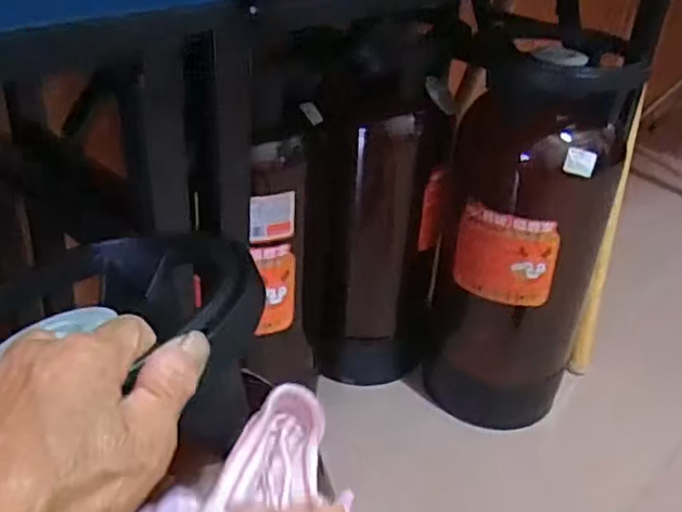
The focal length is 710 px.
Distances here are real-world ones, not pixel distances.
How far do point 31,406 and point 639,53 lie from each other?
3.180ft

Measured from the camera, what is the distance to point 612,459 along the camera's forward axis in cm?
115.6

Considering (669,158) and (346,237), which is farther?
(669,158)

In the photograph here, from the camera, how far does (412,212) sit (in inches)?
42.33

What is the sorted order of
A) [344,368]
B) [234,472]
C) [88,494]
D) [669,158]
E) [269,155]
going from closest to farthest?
1. [88,494]
2. [234,472]
3. [269,155]
4. [344,368]
5. [669,158]

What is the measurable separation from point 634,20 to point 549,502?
0.737 meters

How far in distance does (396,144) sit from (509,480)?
605 millimetres

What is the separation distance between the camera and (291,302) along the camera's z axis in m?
0.972

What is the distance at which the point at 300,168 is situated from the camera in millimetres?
921

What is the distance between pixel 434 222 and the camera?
1.085 m

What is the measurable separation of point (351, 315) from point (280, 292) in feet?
0.737

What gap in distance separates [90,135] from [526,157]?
56.0 cm

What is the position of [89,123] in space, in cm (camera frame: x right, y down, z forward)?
(-25.5, -13.5, 71.8)

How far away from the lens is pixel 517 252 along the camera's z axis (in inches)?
37.51

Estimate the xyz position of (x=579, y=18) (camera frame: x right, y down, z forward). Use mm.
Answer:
(335, -332, 992)

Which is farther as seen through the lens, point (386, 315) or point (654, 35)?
point (386, 315)

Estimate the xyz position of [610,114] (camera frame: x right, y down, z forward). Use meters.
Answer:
(0.349, -0.183, 0.914)

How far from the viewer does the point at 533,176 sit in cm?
96.2

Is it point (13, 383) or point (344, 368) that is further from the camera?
point (344, 368)

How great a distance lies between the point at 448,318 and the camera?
1.137 metres

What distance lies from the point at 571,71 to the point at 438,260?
0.362 meters

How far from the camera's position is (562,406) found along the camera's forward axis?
4.185 feet

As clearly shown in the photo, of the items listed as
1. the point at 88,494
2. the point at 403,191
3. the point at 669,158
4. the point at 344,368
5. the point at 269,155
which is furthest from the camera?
the point at 669,158
